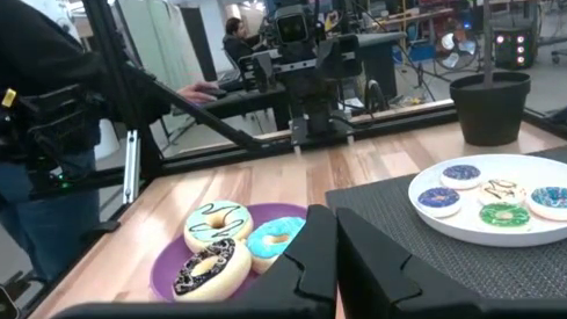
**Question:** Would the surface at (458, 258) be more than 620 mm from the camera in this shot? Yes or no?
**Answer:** no

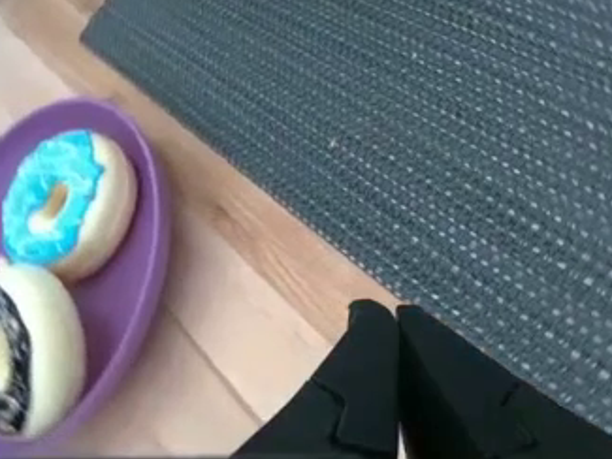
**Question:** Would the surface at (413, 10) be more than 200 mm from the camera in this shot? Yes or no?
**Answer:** yes

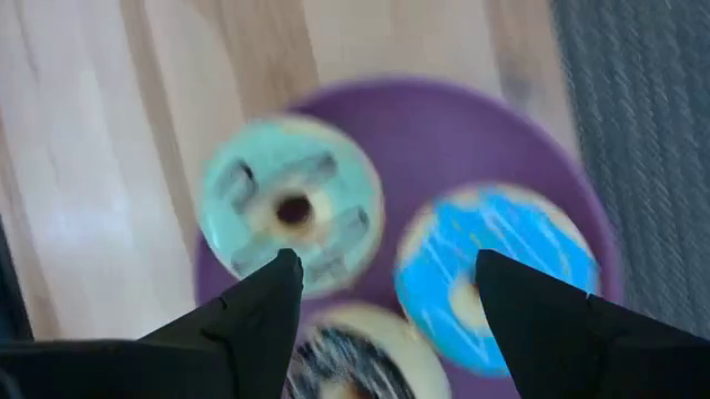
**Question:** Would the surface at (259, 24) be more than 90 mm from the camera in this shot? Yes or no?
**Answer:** yes

